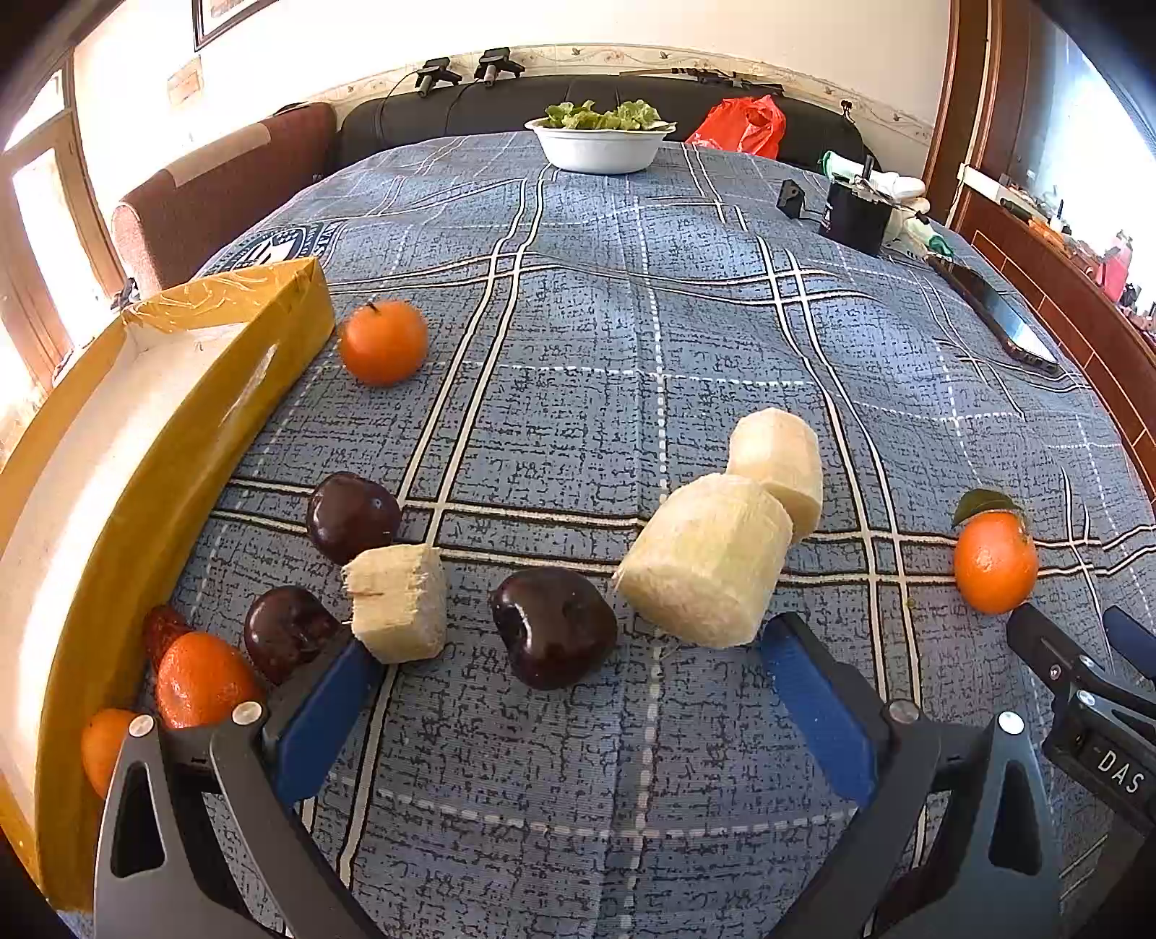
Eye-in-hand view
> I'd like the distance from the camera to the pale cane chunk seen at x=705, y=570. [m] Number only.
0.092
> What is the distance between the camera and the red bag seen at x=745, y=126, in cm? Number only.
67.7
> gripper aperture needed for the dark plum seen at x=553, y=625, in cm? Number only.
2.6
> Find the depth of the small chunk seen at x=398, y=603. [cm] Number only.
9.2
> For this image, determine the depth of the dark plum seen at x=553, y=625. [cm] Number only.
9.5
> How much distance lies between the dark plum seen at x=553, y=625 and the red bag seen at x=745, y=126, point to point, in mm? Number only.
1065
